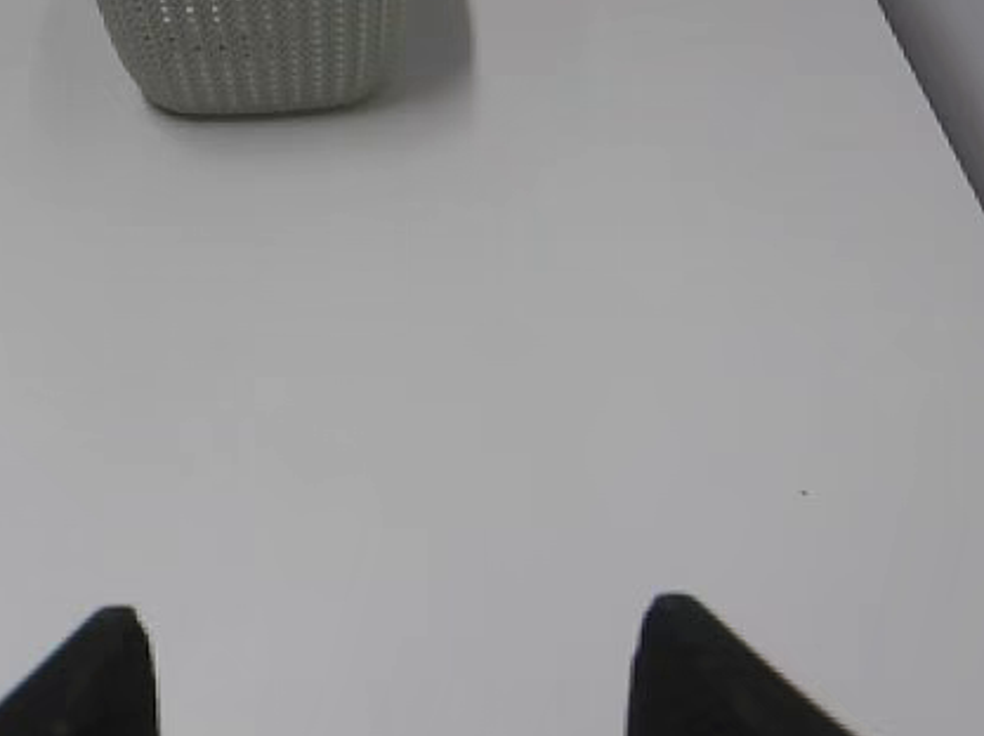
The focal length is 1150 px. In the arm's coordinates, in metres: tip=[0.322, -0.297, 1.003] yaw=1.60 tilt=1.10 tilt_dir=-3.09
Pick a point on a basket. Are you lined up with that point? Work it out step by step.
Basket: pixel (234, 20)
Where the gripper would land if lowered vertically: below the image
Error right in the image ≈ -0.070 m
Error up in the image ≈ 0.389 m
Image right, in the arm's axes = (cos(yaw), sin(yaw)) = (cos(1.60), sin(1.60)) = (-0.029, 1.000)
Image up, in the arm's axes = (-sin(yaw), cos(yaw)) = (-1.000, -0.029)
Move = error right · image right + error up · image up = -0.070 · (-0.029, 1.000) + 0.389 · (-1.000, -0.029) = (-0.387, -0.081) m
Goal = tip + move = (0.322, -0.297) + (-0.387, -0.081) = (-0.065, -0.378) m
Length of the move = √((-0.387)² + (-0.081)²) = 0.395 m
Lined up (within 0.02 m)? 0.395 ≥ 0.02, so no
